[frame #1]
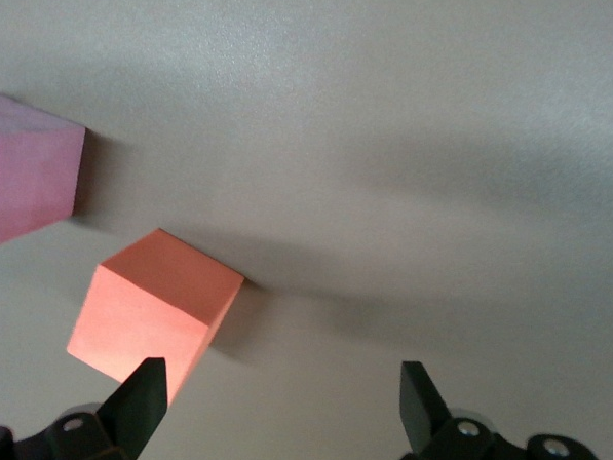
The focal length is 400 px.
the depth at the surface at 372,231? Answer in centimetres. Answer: 22.6
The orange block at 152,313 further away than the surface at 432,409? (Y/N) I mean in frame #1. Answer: Y
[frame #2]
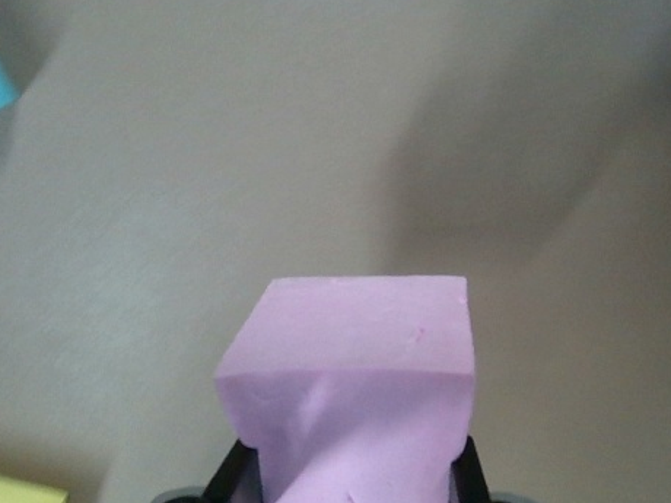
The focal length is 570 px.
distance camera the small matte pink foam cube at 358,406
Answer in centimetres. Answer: 13.3
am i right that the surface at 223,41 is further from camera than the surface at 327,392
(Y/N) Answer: Y
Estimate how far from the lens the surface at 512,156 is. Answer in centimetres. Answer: 26.0
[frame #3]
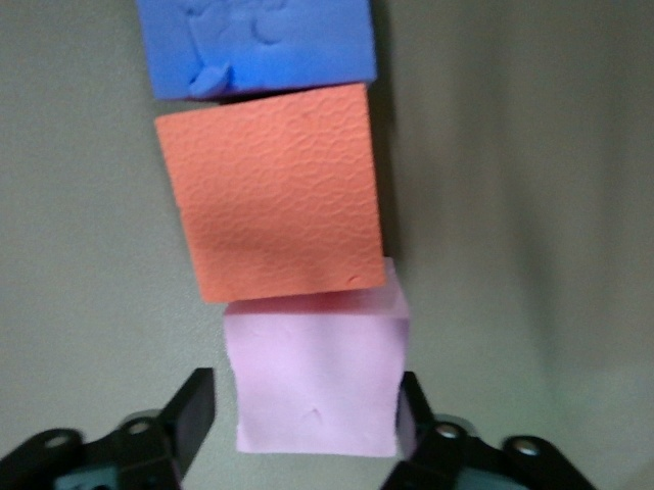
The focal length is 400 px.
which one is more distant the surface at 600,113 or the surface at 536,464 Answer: surface at 600,113
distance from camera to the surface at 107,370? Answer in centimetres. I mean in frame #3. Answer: 19.4
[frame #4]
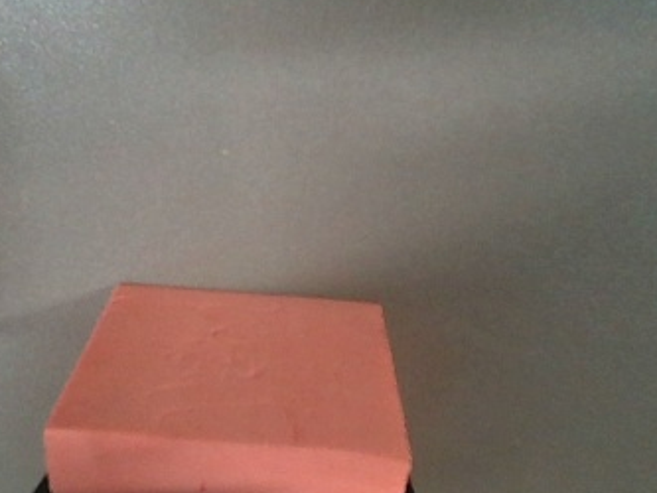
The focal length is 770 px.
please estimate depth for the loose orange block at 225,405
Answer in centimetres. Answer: 13.7
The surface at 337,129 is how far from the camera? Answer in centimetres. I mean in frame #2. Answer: 26.2
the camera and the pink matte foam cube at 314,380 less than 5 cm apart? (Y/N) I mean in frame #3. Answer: N
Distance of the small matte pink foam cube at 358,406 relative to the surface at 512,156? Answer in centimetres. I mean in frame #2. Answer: 17.0
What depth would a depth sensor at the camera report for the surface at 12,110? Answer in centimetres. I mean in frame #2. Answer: 26.7
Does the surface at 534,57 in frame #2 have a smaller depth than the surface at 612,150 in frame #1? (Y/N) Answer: N
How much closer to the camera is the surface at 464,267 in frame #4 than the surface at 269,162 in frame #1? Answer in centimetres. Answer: 4.4
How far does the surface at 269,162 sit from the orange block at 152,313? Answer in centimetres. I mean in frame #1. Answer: 10.0
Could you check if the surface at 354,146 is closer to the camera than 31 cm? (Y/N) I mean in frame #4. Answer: Y
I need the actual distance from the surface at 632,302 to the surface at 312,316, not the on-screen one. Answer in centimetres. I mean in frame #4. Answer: 7.5
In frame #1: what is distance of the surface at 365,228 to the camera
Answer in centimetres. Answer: 22.6
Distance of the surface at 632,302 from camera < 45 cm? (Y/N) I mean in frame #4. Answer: Y
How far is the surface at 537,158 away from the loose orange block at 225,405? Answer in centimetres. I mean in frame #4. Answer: 8.6
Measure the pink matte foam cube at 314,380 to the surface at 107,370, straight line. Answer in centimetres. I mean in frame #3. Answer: 12.0
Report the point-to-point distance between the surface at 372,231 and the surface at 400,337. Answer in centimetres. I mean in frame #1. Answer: 7.0
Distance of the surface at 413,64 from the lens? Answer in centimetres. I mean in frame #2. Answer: 25.3
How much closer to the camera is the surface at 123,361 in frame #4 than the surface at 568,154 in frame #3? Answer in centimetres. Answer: 4.0
